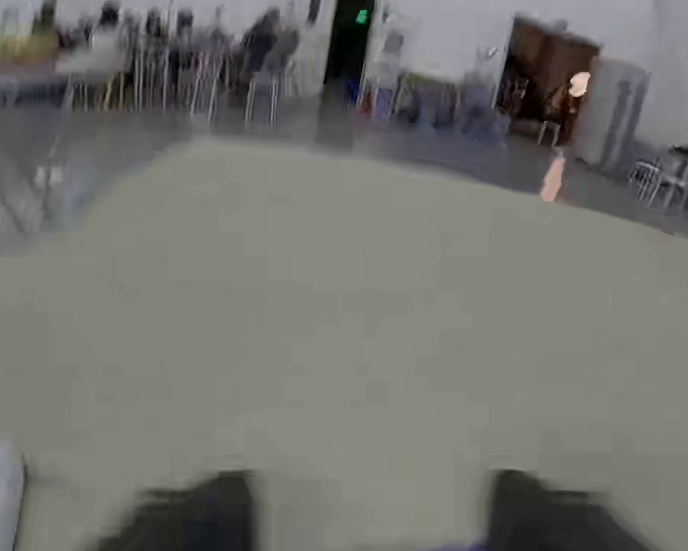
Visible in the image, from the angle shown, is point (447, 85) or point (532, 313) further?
point (447, 85)

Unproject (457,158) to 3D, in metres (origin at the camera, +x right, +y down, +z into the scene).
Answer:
(1.521, -1.587, 5.633)

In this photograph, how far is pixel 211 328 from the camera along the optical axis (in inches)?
20.98

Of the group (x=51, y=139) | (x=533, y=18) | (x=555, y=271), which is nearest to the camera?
(x=555, y=271)

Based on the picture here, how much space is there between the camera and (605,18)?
5.725m

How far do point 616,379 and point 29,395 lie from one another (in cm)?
73.0

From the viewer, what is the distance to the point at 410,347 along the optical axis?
55.2 centimetres

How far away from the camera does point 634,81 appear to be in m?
5.248

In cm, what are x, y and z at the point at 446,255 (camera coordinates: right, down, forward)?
(20.4, -4.0, 85.8)

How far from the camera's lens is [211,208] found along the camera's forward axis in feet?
3.080

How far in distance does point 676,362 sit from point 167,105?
5.838 meters

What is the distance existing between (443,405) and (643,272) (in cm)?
85.6

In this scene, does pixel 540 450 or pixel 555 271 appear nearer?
pixel 540 450

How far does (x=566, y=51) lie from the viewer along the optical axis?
6.354 meters

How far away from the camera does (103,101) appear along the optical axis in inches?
177.94

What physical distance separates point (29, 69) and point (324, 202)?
18.018 ft

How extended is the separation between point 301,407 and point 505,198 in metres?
1.222

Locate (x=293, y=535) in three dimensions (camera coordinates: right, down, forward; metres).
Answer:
(-0.042, 0.203, 0.302)

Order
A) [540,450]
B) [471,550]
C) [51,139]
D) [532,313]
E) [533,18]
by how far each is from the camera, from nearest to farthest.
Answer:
[471,550] < [540,450] < [532,313] < [51,139] < [533,18]

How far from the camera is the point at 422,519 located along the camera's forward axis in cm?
32.5

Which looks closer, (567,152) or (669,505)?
(669,505)

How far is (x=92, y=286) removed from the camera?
0.581 m

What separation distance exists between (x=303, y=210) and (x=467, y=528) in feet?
2.616
